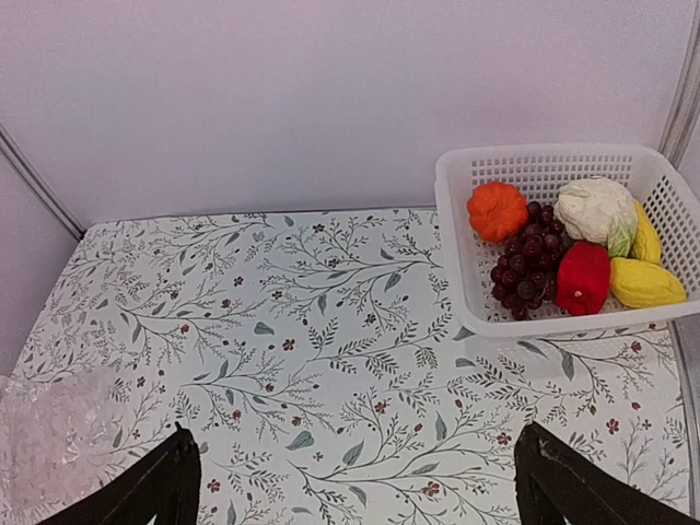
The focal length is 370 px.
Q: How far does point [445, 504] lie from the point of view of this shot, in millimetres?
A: approximately 306 millimetres
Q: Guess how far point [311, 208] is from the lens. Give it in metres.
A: approximately 0.615 metres
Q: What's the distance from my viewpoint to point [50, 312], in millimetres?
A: approximately 596 millimetres
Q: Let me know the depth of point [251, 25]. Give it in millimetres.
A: approximately 378 millimetres
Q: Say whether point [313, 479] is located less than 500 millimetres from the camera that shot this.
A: yes
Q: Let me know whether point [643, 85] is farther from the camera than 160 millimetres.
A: yes
